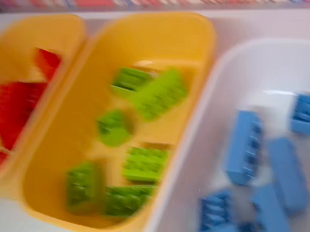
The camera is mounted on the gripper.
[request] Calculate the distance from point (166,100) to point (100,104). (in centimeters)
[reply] About 9.4 cm.
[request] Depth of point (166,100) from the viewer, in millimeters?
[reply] About 354 mm.
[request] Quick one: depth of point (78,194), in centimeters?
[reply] About 32.5 cm.
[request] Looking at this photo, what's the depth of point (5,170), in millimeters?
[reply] About 326 mm.
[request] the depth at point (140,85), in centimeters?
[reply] About 38.0 cm.
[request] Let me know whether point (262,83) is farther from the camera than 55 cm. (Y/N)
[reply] N.
